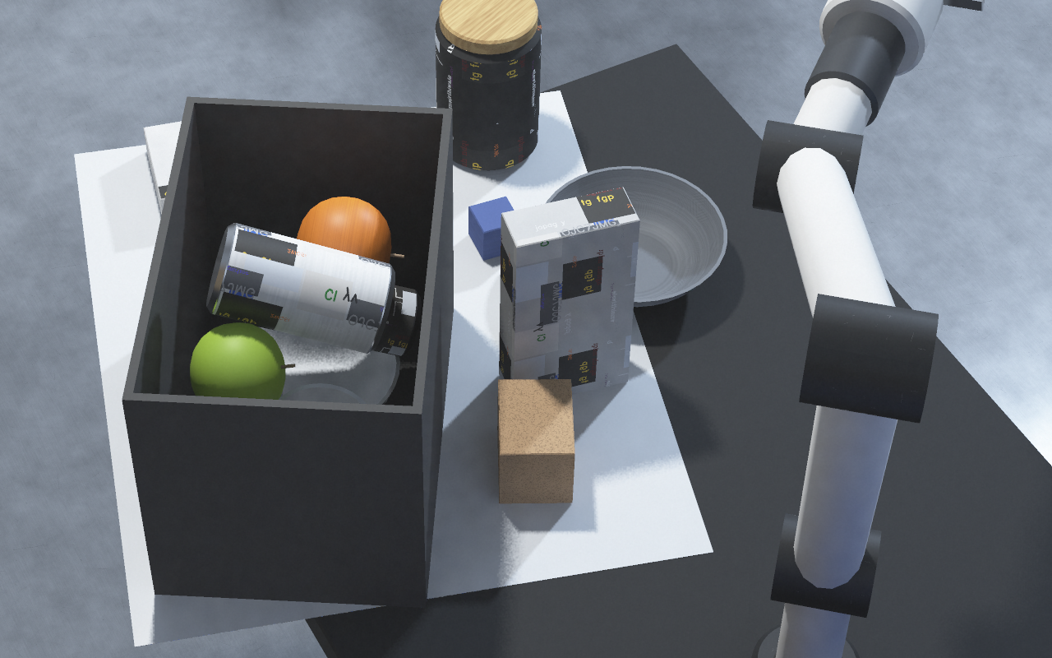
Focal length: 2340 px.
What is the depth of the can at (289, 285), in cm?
162.5
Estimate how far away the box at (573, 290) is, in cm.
179.9
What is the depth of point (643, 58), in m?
2.132
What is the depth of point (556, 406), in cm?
177.2
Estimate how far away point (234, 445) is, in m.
1.589
